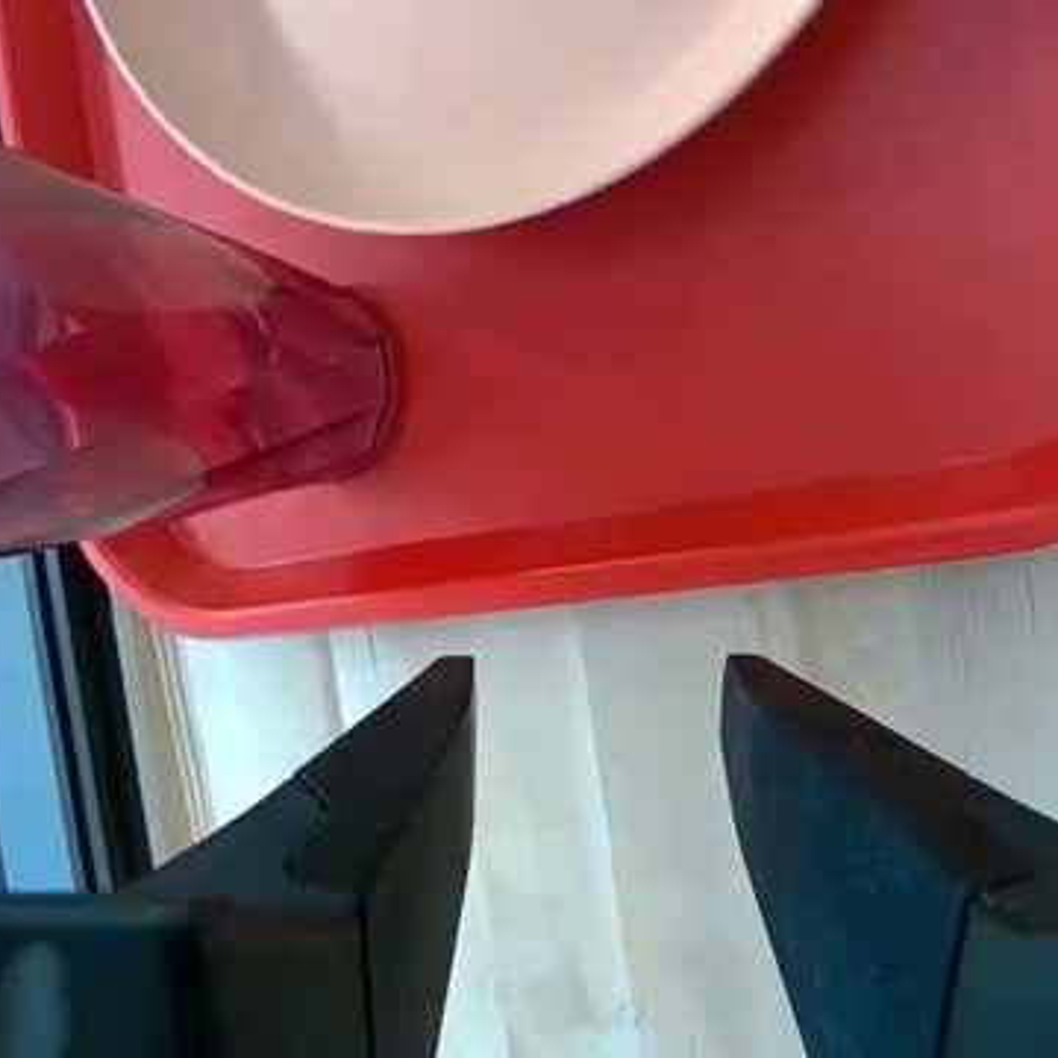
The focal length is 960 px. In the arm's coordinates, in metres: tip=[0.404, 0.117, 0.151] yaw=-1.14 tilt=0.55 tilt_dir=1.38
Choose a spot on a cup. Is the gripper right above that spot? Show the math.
Cup: at (19, 336)
Going straight down, the gripper lands at: (831, 588)
Gap right in the image ≈ -0.105 m
Gap up in the image ≈ 0.051 m
Image right, in the arm's axes = (cos(yaw), sin(yaw)) = (cos(-1.14), sin(-1.14)) = (0.418, -0.909)
Image up, in the arm's axes = (-sin(yaw), cos(yaw)) = (0.909, 0.418)
Move = gap right × image right + gap up × image up = -0.105 × (0.418, -0.909) + 0.051 × (0.909, 0.418) = (0.002, 0.117) m
Goal = tip + move = (0.404, 0.117) + (0.002, 0.117) = (0.406, 0.234) m
Distance to move = √(0.002² + 0.117²) = 0.117 m
Lined up (within 0.02 m)? 0.117 ≥ 0.02, so no
